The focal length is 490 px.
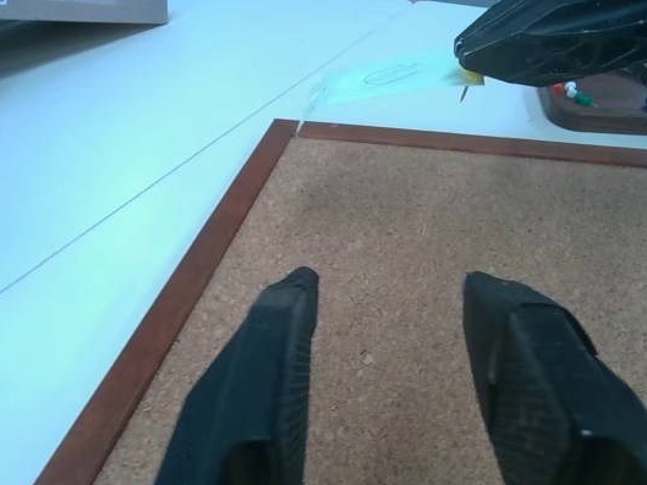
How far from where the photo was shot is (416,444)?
156mm

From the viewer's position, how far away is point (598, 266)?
0.211 metres

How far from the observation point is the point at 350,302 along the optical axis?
0.205 metres

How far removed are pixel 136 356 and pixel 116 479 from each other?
0.047m

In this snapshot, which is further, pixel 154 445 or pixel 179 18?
pixel 179 18

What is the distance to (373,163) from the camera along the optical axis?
28.4 cm

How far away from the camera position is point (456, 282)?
209 millimetres

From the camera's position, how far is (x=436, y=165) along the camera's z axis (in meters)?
0.280

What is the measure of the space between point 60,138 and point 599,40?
0.334 metres

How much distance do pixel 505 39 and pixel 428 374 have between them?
0.116 metres

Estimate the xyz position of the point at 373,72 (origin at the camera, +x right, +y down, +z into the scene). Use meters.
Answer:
(0.019, -0.066, 0.187)

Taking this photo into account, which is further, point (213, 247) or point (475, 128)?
point (475, 128)

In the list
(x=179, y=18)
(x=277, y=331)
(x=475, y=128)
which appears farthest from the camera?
(x=179, y=18)

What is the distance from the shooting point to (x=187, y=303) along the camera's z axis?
8.20 inches

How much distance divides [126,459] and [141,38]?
0.456 metres

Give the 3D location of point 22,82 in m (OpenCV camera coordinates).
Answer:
(-0.254, -0.136, 0.421)

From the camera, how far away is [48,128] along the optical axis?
35.6cm

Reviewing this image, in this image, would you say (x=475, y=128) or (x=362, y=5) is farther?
(x=362, y=5)

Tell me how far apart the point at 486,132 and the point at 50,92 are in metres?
0.345

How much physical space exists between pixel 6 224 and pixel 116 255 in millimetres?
75

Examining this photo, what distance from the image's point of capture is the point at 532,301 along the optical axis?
0.267 ft

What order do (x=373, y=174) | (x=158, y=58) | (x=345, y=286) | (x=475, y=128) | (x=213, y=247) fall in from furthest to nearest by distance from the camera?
(x=158, y=58), (x=475, y=128), (x=373, y=174), (x=213, y=247), (x=345, y=286)

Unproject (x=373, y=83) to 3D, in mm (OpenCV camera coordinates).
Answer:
(19, -60, 183)
